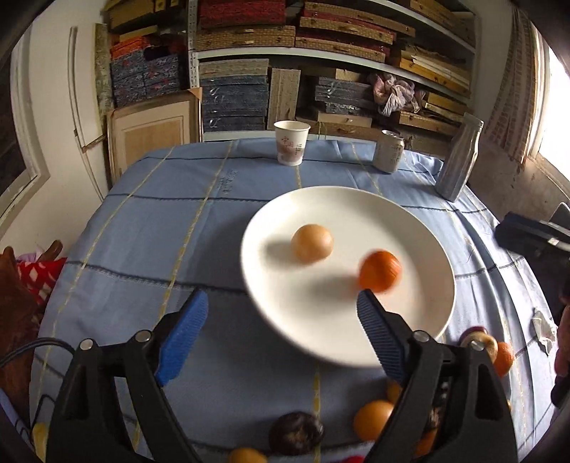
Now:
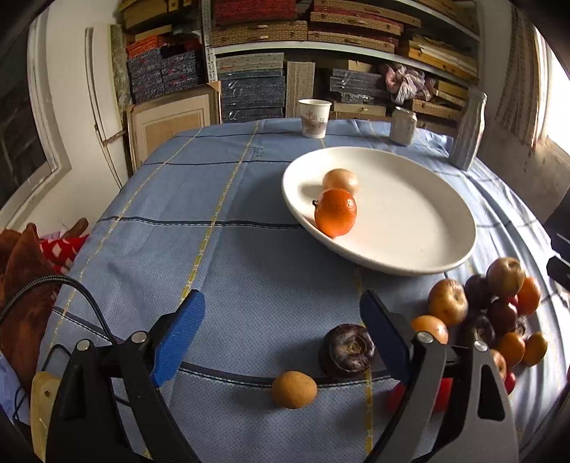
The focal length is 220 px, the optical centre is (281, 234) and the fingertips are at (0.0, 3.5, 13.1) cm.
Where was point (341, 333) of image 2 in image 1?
[290, 421]
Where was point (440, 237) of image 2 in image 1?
[415, 299]
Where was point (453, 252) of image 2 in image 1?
[427, 317]
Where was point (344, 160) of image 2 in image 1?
[318, 204]
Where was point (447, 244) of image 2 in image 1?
[421, 308]
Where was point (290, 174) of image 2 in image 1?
[253, 228]
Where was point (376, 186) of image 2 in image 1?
[351, 238]
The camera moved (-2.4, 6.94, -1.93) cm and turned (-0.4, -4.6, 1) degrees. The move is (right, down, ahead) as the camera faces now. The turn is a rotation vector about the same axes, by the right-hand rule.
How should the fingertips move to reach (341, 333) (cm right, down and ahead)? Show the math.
Same point in image 1: (290, 421)
Lens distortion: too large to triangulate
Estimated depth: about 13.5 cm
Right of the camera: about 4.1 cm
Down from the camera: about 6.7 cm
Offset = (right, down, depth) - fingertips = (4.1, 6.7, 13.5) - (0.0, 3.5, 13.1) = (4.1, 3.2, 0.4) cm
Would closing now pinch that exact spot? no
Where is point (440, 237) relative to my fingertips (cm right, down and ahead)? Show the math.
Same point in image 1: (415, 299)
Lens distortion: too large to triangulate
Estimated depth: about 21.5 cm
Right of the camera: about 19.3 cm
Down from the camera: about 0.3 cm
Offset = (right, down, depth) - fingertips = (19.3, 0.3, 21.5) - (0.0, 3.5, 13.1) = (19.3, -3.2, 8.4) cm
Would closing now pinch that exact spot? no
